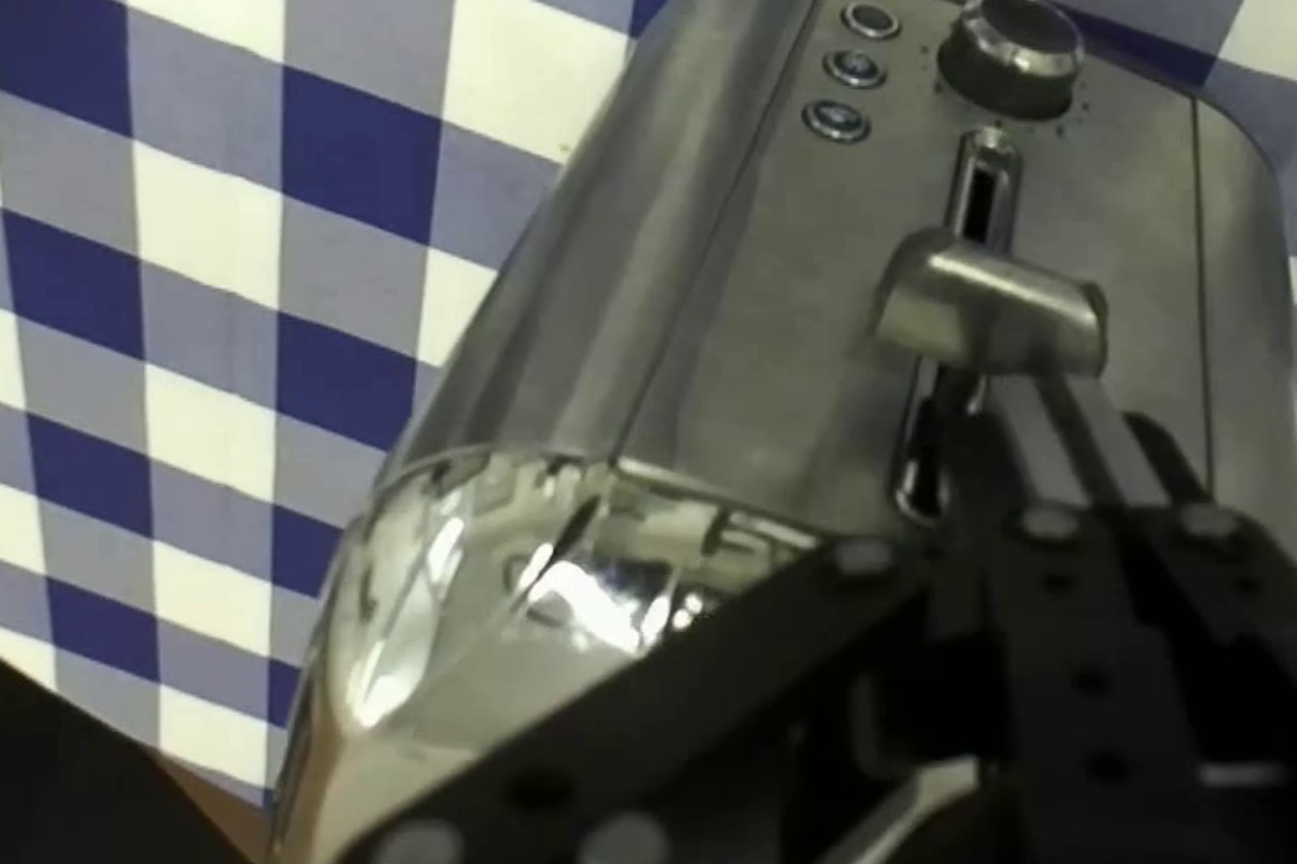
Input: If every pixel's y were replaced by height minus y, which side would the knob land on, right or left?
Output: right
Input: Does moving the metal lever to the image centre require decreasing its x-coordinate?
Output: yes
